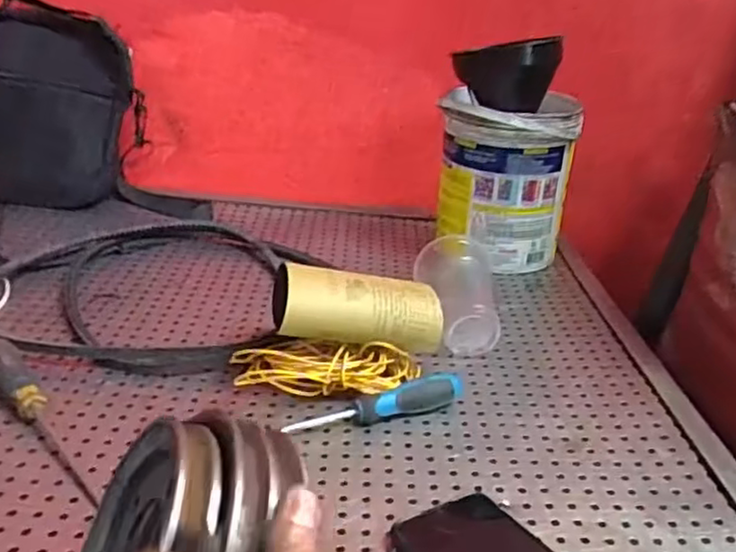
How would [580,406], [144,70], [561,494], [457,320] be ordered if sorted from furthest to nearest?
[144,70] → [457,320] → [580,406] → [561,494]

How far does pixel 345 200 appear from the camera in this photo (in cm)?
105.3

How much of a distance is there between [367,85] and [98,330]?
0.54 metres

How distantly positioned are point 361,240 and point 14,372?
47.7 cm

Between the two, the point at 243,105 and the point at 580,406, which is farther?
the point at 243,105

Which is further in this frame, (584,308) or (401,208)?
(401,208)

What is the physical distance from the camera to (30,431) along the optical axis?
52.2 centimetres

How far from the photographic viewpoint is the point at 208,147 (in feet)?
3.45

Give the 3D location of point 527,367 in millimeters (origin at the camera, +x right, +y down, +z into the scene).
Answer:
(158, 90, 660)

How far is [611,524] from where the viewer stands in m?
0.46

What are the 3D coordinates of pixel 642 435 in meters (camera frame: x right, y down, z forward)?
(0.230, 0.134, 0.558)

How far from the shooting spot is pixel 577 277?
0.85 m

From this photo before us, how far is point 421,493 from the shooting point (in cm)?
48.5

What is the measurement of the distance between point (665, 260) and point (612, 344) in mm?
389

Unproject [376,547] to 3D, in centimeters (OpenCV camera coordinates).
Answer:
(0.6, 17.5, 43.5)

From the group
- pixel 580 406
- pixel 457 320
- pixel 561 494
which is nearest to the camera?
pixel 561 494

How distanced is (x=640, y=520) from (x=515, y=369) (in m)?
0.21

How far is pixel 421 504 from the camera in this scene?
0.47 metres

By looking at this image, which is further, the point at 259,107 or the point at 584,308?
the point at 259,107

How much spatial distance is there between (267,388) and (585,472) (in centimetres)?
27.4

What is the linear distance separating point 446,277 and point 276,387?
0.21 meters

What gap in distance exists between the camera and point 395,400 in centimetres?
55.9

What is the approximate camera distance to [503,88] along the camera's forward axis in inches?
30.25
